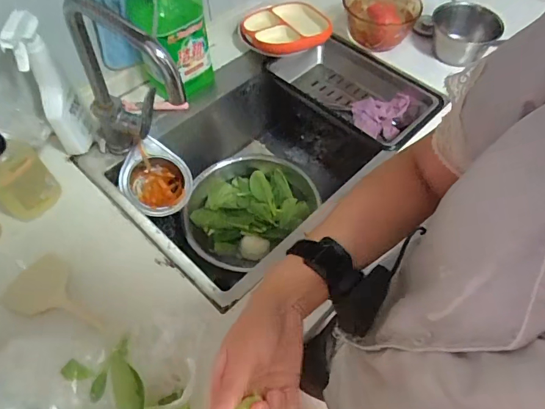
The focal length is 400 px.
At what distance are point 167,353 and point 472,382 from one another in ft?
1.24

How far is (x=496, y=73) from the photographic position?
11.96 inches

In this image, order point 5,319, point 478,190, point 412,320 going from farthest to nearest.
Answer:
1. point 5,319
2. point 412,320
3. point 478,190

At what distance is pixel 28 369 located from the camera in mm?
532

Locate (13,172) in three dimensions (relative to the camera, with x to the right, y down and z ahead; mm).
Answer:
(-406, -51, 663)

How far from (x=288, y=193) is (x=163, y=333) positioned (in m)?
0.50

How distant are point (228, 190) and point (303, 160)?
0.21 meters

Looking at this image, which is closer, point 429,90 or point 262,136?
point 429,90

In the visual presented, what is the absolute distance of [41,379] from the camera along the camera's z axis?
531 millimetres

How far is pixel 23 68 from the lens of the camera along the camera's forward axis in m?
0.63

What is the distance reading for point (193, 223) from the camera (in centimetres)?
88.8

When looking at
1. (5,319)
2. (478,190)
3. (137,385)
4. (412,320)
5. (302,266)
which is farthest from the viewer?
(5,319)

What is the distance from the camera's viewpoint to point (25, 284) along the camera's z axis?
0.66 meters

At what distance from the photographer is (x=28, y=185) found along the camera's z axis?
2.241 feet

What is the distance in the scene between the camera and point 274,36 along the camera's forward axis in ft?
2.86

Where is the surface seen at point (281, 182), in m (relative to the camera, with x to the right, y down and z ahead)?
(0.023, -0.051, 0.954)

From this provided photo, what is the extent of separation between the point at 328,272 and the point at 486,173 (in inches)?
6.99

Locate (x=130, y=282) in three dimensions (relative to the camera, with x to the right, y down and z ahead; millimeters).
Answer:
(-224, 124, 656)

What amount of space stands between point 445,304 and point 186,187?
0.62 meters

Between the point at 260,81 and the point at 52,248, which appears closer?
the point at 52,248

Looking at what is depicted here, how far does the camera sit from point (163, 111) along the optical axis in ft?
2.77

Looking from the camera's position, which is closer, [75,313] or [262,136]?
[75,313]

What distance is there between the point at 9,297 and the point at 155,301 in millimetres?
223
